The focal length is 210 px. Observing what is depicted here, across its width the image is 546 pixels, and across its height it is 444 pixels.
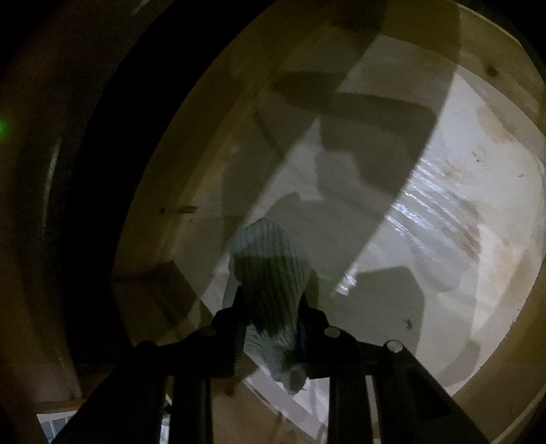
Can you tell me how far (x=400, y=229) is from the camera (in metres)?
0.093

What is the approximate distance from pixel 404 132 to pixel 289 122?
78mm

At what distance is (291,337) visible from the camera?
0.090m

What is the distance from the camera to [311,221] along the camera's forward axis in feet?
0.390

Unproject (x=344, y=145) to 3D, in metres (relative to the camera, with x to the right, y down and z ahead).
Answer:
(0.045, -0.053, 0.111)

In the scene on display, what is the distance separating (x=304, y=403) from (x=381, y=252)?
110mm

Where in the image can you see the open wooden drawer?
[461, 222]

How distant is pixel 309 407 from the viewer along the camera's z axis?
0.104 meters

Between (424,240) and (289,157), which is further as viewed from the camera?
(289,157)

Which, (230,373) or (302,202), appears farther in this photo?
(302,202)

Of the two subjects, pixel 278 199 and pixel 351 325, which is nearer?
pixel 351 325

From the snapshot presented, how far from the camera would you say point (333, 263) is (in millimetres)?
110

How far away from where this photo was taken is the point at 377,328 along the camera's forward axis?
3.70 inches

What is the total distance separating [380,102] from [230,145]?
118 millimetres

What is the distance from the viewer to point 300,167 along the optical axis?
0.125m

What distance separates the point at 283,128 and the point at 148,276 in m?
0.173

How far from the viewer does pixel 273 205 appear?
0.132 meters

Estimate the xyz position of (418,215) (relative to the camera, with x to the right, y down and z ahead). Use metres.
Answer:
(0.078, -0.010, 0.089)
